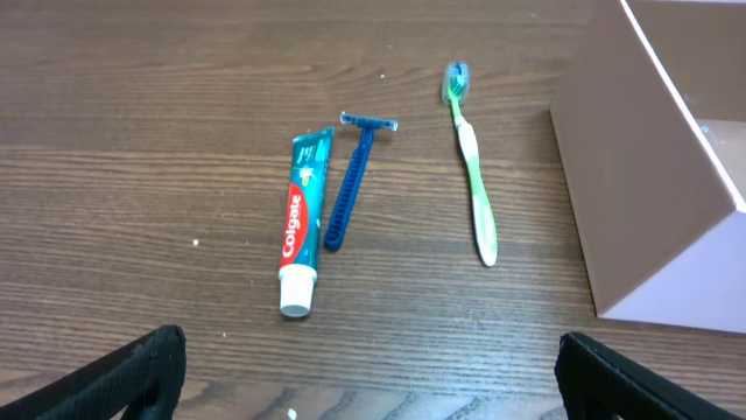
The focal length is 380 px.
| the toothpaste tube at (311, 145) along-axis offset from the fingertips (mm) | 191 |
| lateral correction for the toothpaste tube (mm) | 45 left |
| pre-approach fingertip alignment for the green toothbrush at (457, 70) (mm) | 68 right, then 39 up |
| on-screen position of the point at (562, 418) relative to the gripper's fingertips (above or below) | below |
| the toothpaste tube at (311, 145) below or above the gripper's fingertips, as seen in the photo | above |
